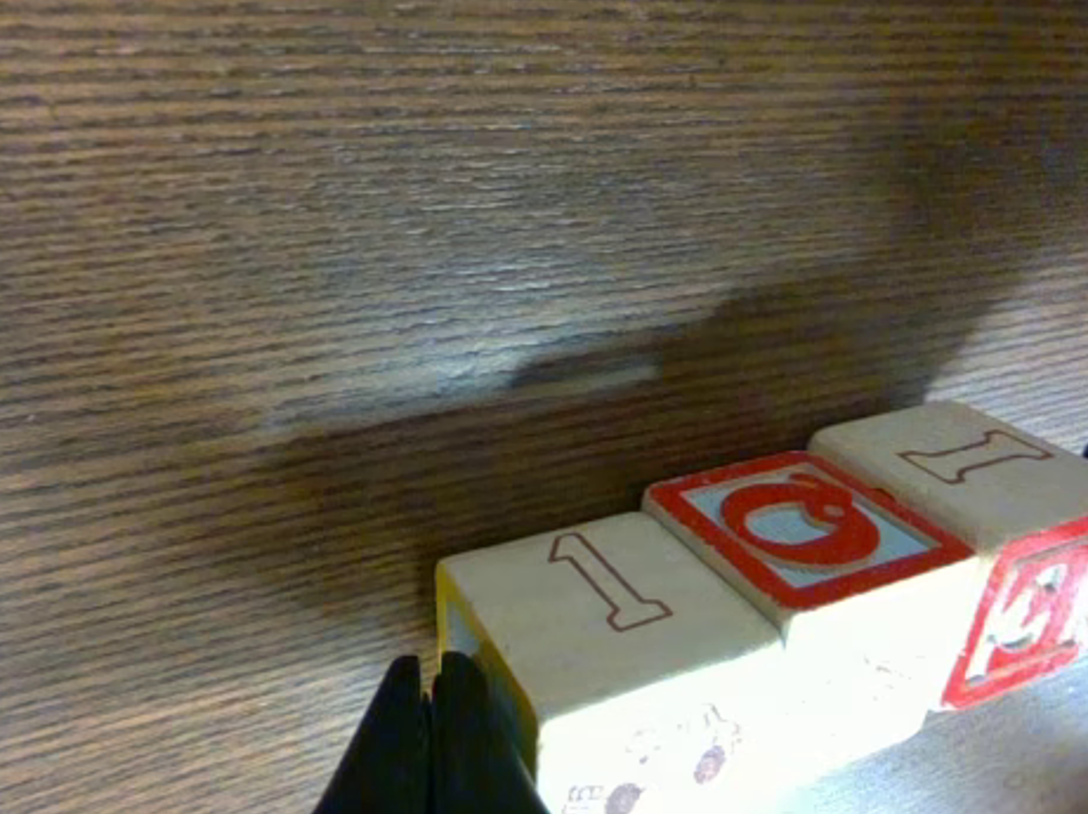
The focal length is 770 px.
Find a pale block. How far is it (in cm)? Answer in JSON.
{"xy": [1053, 515], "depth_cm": 9.5}
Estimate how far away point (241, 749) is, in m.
0.10
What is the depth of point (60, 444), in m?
0.08
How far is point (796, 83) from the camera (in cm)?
9.3
